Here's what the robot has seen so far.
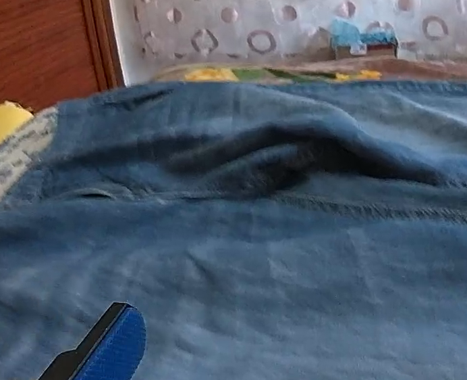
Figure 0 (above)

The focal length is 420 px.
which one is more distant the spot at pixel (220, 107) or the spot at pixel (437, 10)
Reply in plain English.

Of the spot at pixel (220, 107) and the spot at pixel (437, 10), the more distant from the viewpoint is the spot at pixel (437, 10).

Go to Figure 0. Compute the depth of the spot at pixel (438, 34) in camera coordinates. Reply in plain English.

The spot at pixel (438, 34) appears at a camera distance of 6.4 feet.

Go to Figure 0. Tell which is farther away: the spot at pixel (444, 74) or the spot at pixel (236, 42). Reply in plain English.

Between the spot at pixel (236, 42) and the spot at pixel (444, 74), the one that lies farther from the camera is the spot at pixel (236, 42).

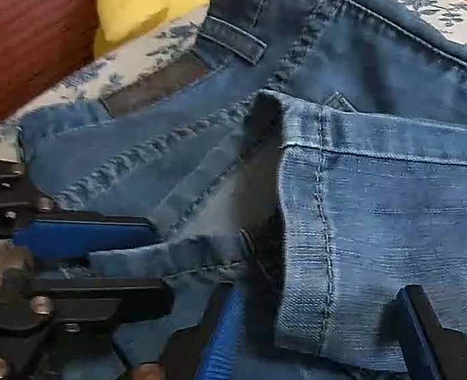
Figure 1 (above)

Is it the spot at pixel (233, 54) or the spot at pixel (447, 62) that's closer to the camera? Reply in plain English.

Checking the spot at pixel (233, 54) against the spot at pixel (447, 62), the one with less depth is the spot at pixel (447, 62).

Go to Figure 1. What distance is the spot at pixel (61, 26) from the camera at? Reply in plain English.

The spot at pixel (61, 26) has a depth from the camera of 2.3 feet.

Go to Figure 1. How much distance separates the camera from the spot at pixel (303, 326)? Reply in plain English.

The depth of the spot at pixel (303, 326) is 0.4 feet.

